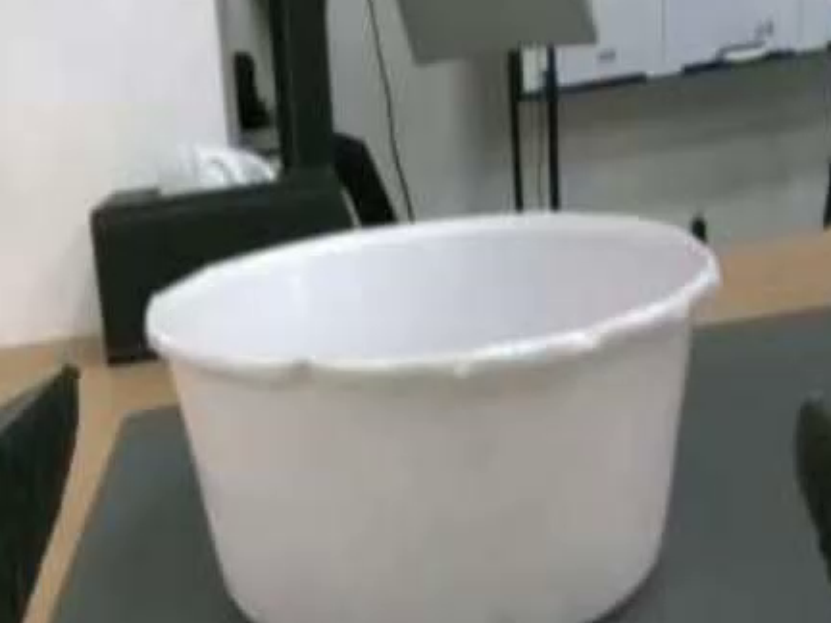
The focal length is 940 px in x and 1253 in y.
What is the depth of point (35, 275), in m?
0.854
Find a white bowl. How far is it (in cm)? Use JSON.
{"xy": [435, 408], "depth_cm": 29.1}
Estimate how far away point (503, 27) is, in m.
1.984
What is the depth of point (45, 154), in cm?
83.5
